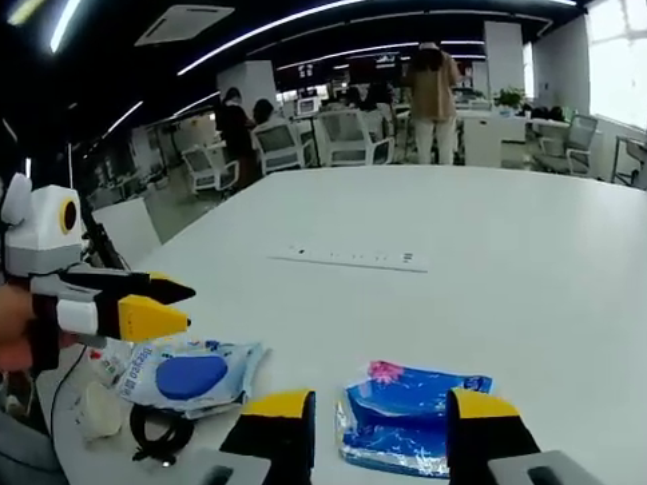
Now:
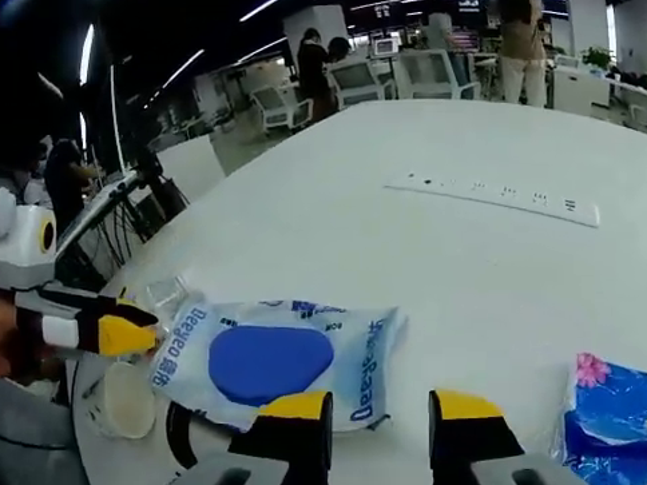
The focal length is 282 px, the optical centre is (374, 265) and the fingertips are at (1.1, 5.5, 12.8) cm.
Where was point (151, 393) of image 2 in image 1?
[119, 403]
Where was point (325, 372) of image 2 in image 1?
[221, 380]
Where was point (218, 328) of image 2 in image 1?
[160, 359]
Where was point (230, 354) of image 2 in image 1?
[169, 374]
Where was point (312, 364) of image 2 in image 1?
[214, 375]
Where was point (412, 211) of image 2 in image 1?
[285, 276]
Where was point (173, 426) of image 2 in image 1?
[134, 424]
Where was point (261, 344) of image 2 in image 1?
[186, 366]
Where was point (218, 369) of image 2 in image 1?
[162, 383]
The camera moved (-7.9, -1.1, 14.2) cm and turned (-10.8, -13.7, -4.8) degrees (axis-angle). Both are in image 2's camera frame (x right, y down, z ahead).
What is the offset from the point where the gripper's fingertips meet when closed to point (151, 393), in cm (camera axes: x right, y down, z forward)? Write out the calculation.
Same point in image 1: (119, 403)
Lens distortion: too large to triangulate
Depth ≈ 20.0 cm
Right of the camera ≈ -23.1 cm
Down from the camera ≈ 13.3 cm
Offset = (right, down, depth) − fingertips = (-23.1, 13.3, 20.0) − (1.1, 5.5, 12.8) = (-24.2, 7.8, 7.2) cm
Is that point where the fingertips would close? no
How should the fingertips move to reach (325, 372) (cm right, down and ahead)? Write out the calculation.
Same point in image 1: (221, 380)
Lens distortion: too large to triangulate
Depth ≈ 18.8 cm
Right of the camera ≈ -3.5 cm
Down from the camera ≈ 7.6 cm
Offset = (right, down, depth) − fingertips = (-3.5, 7.6, 18.8) − (1.1, 5.5, 12.8) = (-4.6, 2.1, 6.0) cm
Is that point where the fingertips would close? no
